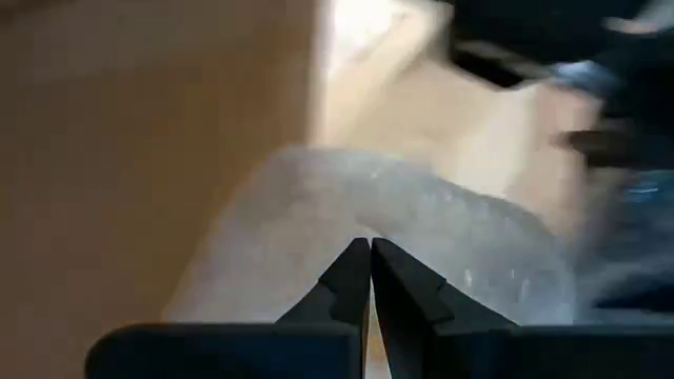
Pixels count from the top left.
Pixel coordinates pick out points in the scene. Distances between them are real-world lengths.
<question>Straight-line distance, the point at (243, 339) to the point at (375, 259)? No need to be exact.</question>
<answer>0.06m</answer>
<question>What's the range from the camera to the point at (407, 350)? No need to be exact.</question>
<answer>0.07m</answer>
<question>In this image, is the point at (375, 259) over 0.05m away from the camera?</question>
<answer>yes</answer>
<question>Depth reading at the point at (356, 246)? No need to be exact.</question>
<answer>0.10m</answer>
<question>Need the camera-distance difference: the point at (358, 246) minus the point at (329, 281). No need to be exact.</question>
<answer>0.02m</answer>
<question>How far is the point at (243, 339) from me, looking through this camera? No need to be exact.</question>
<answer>0.03m</answer>
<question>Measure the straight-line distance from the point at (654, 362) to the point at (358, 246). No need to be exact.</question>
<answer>0.07m</answer>
